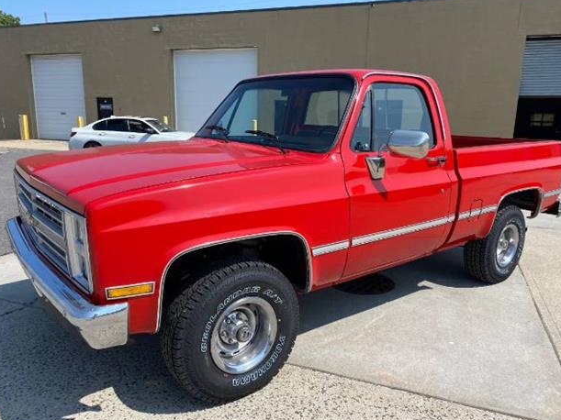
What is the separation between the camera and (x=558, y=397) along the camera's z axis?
2915mm

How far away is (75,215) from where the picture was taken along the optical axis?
2.36 metres

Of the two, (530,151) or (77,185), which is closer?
(77,185)

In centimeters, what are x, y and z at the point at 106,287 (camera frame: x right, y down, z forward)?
(-86, 38, 232)

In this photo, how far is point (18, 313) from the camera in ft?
12.9

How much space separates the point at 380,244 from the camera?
3.41 m

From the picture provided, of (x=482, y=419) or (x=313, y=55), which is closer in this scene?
(x=482, y=419)

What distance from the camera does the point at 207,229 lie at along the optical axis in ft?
8.27

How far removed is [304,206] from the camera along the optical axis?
289 cm

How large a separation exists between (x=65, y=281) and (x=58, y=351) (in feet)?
3.26

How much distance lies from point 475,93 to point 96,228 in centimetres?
1627

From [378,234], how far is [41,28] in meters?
24.1

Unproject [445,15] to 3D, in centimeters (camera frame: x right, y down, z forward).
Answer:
(566, -668, 1594)

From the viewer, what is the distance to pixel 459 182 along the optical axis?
12.9 ft

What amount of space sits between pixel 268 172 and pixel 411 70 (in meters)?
15.6

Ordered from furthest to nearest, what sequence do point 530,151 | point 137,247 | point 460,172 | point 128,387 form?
point 530,151 → point 460,172 → point 128,387 → point 137,247

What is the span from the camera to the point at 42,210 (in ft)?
9.44

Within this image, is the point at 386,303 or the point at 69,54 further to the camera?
the point at 69,54

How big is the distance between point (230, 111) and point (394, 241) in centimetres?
180

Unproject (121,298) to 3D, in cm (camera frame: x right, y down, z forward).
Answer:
(-80, 45, 236)

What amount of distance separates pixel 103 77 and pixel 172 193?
2144 cm

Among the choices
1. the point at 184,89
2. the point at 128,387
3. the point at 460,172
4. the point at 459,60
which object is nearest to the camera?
the point at 128,387

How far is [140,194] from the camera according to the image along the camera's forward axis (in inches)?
92.7
